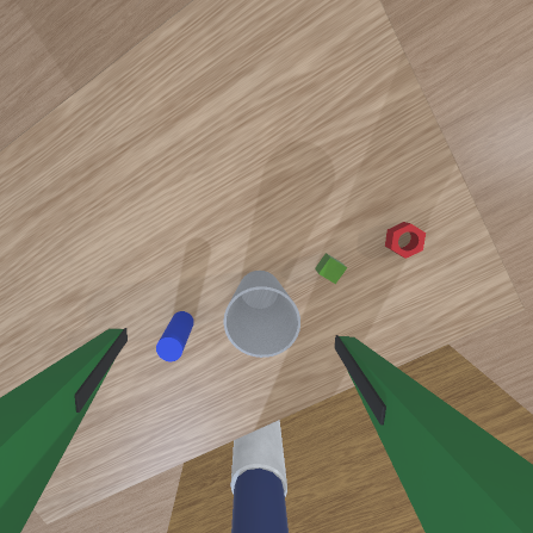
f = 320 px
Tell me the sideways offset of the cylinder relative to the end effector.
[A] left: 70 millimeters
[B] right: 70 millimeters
A
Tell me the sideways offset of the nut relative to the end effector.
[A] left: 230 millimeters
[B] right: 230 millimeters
B
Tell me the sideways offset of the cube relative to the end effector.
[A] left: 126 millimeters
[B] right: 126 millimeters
B
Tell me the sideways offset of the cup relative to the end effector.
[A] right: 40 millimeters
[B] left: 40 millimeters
A
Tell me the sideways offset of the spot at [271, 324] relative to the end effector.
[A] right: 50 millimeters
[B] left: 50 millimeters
A
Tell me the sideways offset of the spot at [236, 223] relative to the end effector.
right: 5 millimeters
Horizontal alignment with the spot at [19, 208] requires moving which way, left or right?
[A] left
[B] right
A
